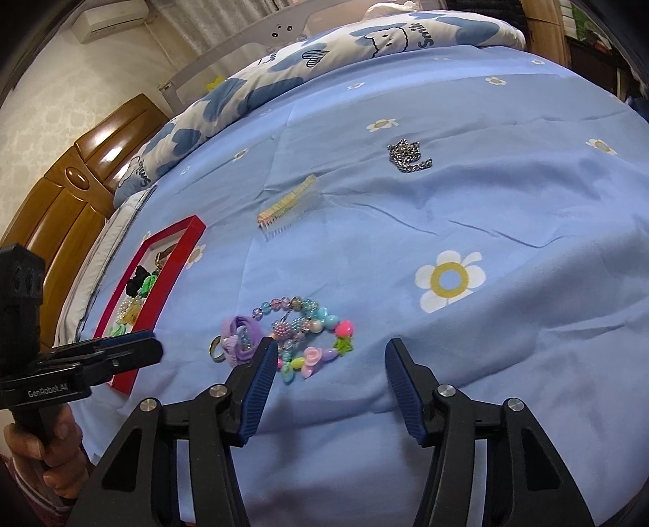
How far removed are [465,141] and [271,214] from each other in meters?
0.251

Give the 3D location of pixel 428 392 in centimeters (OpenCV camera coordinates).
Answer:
(3.5, 4.0, 7.6)

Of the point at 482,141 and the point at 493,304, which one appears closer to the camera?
the point at 493,304

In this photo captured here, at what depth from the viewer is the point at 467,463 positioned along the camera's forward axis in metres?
0.042

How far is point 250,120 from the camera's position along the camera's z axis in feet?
2.247

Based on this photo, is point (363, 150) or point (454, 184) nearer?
point (454, 184)

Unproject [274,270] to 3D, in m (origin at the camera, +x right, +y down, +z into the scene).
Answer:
(-0.051, -0.007, 0.227)

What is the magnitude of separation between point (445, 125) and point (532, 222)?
20.5cm

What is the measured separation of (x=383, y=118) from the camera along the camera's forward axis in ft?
1.095

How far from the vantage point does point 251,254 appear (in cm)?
25.9

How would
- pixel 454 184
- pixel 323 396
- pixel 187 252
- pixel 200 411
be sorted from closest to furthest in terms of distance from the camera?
pixel 200 411, pixel 323 396, pixel 454 184, pixel 187 252

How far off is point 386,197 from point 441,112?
21.9cm

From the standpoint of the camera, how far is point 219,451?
49mm

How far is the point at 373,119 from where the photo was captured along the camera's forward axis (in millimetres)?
342

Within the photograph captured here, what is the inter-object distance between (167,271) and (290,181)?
210 millimetres

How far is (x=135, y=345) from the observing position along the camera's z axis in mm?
127

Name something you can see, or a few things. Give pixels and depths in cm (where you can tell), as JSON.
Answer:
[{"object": "clear hair comb", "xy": [288, 209]}, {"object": "blue-and-white patterned quilt", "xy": [325, 45]}, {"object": "red-rimmed tray", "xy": [170, 260], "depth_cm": 29.9}, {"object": "purple bow keyring", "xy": [239, 337]}, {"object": "colourful bead bracelet", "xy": [308, 328]}, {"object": "silver chain", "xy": [408, 156]}]

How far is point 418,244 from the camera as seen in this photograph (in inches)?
6.95
